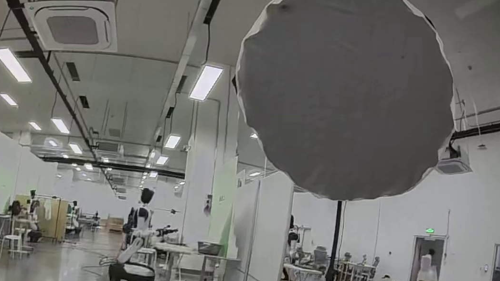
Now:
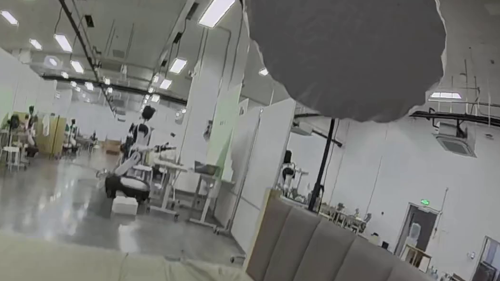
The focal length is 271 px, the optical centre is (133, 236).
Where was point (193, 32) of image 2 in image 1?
[184, 105]
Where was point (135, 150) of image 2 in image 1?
[137, 236]
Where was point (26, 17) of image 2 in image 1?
[23, 99]
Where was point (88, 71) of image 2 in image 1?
[86, 152]
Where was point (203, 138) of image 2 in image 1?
[204, 213]
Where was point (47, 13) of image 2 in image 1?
[43, 96]
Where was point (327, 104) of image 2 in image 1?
[336, 188]
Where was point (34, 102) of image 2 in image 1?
[35, 185]
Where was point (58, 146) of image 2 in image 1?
[60, 230]
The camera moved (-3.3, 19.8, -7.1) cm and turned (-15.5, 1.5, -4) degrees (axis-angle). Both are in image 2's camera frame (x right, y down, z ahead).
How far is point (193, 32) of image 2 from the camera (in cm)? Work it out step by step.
Match in image 1: (184, 105)
Lens distortion: too large to triangulate
Depth: about 523.4 cm
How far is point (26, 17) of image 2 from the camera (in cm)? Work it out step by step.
Match in image 1: (23, 99)
Lens distortion: too large to triangulate
Depth: about 520.0 cm
